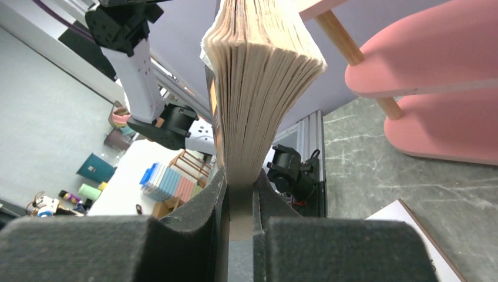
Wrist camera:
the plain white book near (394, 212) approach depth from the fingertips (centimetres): 9.4
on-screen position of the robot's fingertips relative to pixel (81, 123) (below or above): below
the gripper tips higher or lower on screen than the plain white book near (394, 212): higher
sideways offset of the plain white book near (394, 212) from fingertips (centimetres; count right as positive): 23.6
